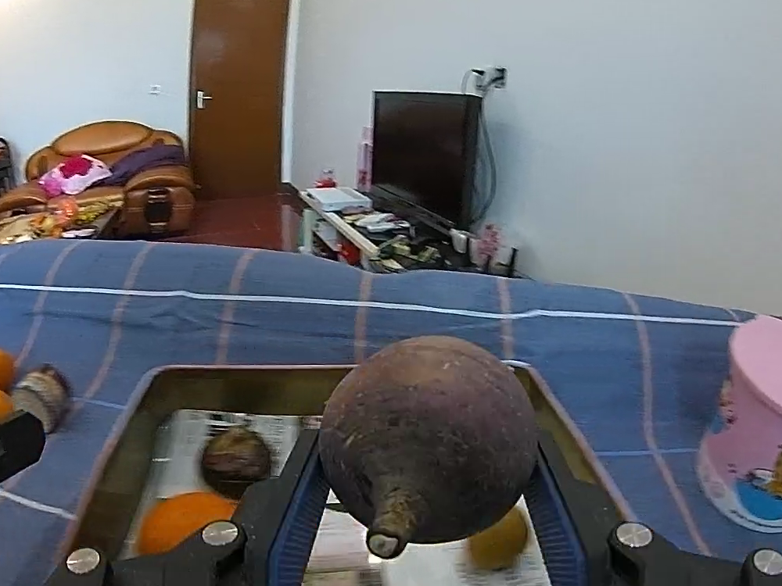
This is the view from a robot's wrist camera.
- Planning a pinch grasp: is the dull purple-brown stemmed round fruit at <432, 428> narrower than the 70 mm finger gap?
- Yes
